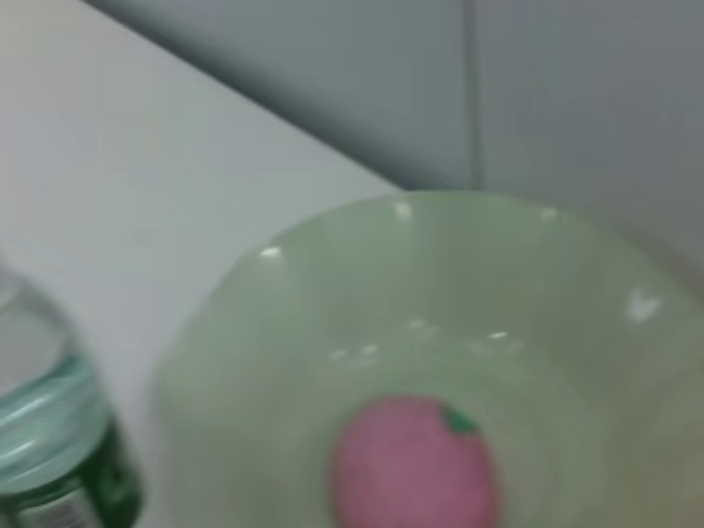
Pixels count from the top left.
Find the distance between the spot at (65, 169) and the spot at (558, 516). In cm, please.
Roughly 35.1 cm.
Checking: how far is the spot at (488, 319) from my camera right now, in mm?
The spot at (488, 319) sits about 494 mm away.
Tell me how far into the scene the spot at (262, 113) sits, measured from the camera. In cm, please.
About 64.8 cm from the camera.
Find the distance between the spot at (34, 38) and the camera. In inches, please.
29.0 in or so.
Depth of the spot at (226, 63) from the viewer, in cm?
Around 70.0 cm.
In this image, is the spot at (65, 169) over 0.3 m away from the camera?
Yep
